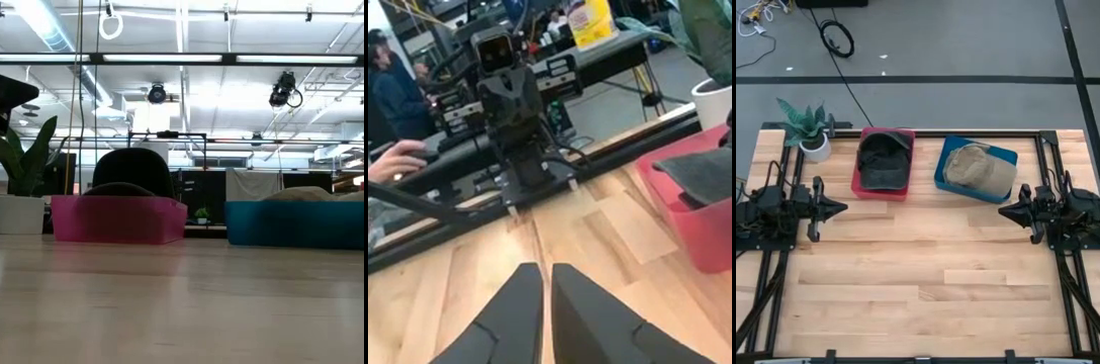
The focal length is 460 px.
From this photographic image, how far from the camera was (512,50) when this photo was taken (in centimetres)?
60.0

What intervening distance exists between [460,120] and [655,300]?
0.353 m

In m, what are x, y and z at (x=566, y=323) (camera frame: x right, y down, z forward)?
(0.003, 0.026, 0.083)

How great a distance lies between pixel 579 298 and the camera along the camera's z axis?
0.275 feet

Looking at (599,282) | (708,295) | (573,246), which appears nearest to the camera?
(708,295)

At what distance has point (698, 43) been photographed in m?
0.645

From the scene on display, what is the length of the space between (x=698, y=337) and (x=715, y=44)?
43.0 cm

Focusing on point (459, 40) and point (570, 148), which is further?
point (570, 148)

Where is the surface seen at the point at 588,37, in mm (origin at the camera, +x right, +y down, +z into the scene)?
(94, -359, 1184)

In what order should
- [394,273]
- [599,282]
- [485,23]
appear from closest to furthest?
[599,282]
[485,23]
[394,273]

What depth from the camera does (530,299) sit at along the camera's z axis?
0.269 ft

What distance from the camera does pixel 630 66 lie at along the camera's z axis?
43.46 inches

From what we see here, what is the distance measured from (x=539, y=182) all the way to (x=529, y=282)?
2.222 feet

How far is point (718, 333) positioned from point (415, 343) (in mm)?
318

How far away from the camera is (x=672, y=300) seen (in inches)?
15.81

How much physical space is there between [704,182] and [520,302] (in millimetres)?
366

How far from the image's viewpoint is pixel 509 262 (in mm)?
596

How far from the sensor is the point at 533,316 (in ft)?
0.247

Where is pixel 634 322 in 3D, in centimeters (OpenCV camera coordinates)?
(1.4, 2.3, 7.5)

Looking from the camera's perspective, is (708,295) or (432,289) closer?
(708,295)

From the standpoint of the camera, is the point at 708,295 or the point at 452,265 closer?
the point at 708,295

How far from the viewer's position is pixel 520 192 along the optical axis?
2.503ft

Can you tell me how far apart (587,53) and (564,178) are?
51.9 cm
